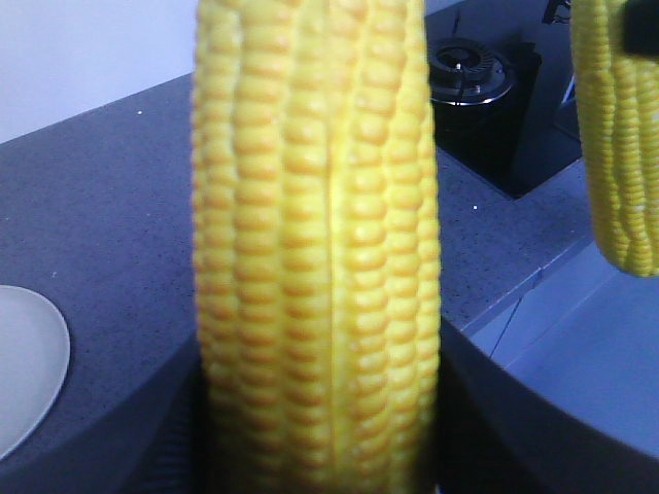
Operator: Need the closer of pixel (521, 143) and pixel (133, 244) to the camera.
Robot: pixel (133, 244)
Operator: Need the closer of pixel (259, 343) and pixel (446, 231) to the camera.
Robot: pixel (259, 343)
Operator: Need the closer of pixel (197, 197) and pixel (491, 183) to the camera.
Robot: pixel (197, 197)
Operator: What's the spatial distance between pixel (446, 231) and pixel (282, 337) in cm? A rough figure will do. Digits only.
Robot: 53
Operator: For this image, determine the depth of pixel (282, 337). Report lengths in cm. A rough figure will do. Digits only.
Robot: 9
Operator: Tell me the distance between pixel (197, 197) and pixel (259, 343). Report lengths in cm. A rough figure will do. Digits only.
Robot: 3
